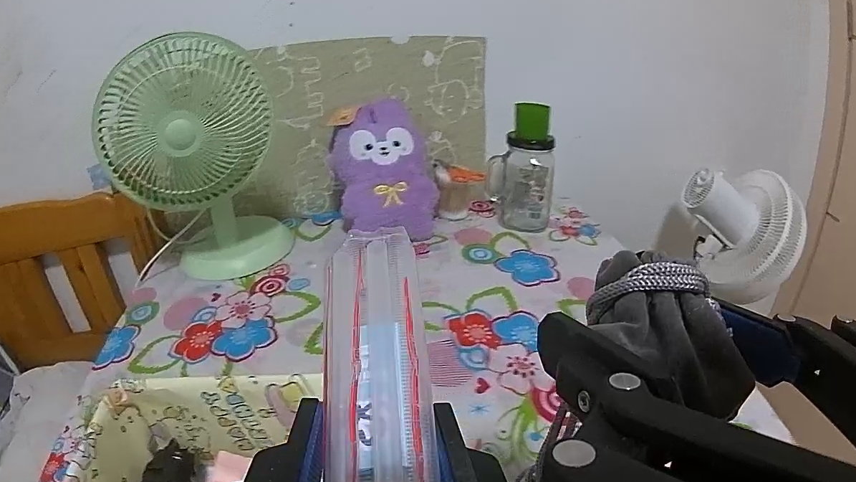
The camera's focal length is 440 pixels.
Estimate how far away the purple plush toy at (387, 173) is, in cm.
62.1
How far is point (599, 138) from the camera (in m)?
0.70
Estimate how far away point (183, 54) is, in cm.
38.3
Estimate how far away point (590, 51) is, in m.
0.61
